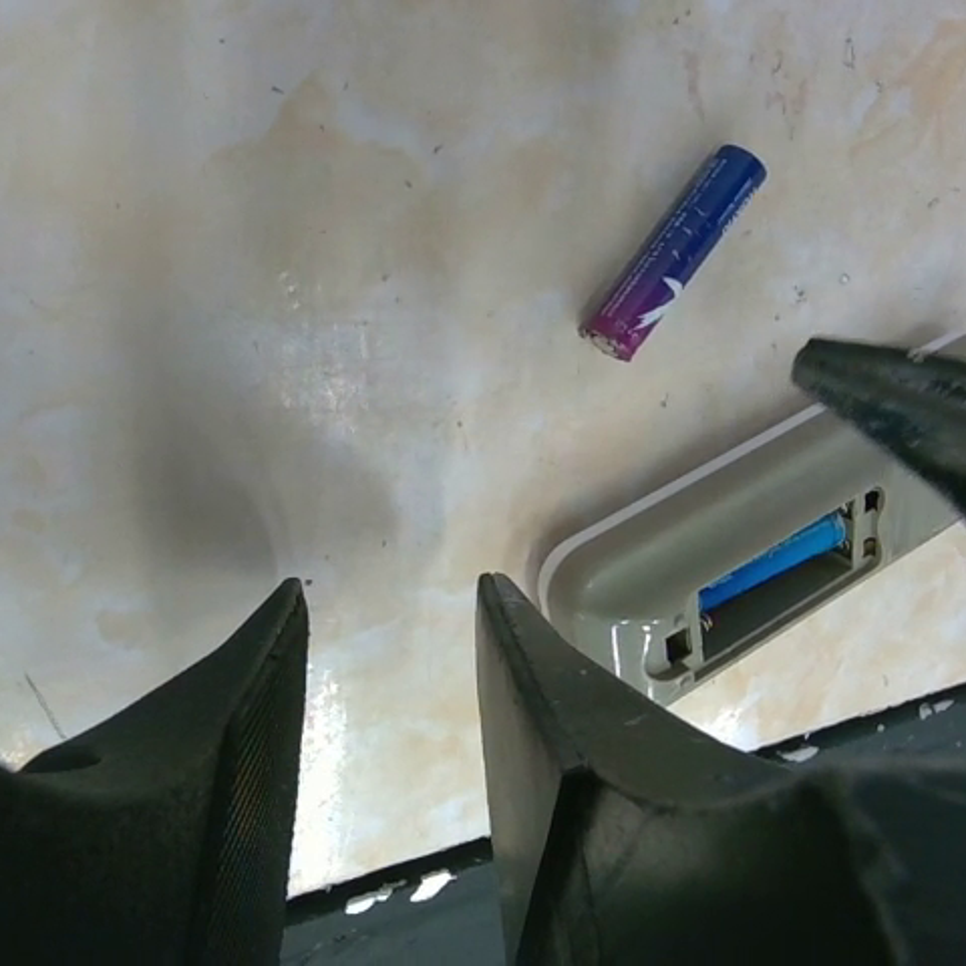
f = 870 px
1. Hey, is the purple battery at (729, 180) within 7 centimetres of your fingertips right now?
Nope
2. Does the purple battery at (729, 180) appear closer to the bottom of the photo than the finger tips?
Nope
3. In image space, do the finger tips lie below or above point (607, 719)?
Above
